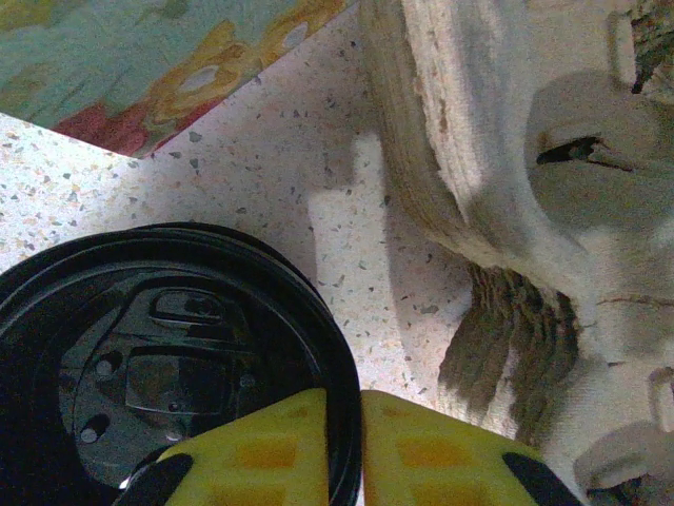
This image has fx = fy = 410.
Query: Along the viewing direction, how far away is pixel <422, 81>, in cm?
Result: 7.6 cm.
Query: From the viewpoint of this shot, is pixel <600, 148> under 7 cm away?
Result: No.
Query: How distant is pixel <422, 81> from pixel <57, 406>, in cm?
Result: 11.2 cm.
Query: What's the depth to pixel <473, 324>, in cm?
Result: 11.6 cm.
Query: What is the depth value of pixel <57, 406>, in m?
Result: 0.101 m.
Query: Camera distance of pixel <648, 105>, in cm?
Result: 11.7 cm.
